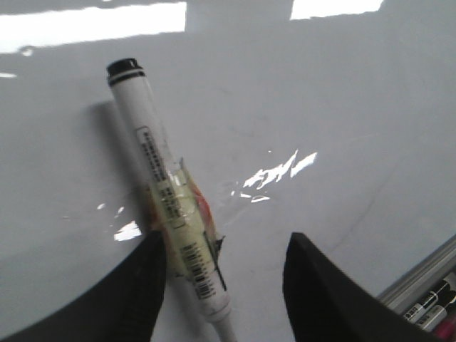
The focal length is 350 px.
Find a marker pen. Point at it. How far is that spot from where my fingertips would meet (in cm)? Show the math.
Where the fingertips would meet: pixel (227, 256), depth ≈ 11.6 cm
Marker pen: pixel (174, 201), depth ≈ 14.5 cm
Forward = object depth − fingertip depth = 14.5 − 11.6 = 2.9 cm
Right of the fingertips ≈ -2.2 cm
Down from the fingertips ≈ -1.5 cm
Total distance = √(forward² + right² + down²) = √(2.9² + (-2.2)² + (-1.5)²) = 3.9 cm
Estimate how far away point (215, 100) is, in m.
0.19
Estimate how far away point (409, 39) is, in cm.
29.6
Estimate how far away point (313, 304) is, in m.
0.09
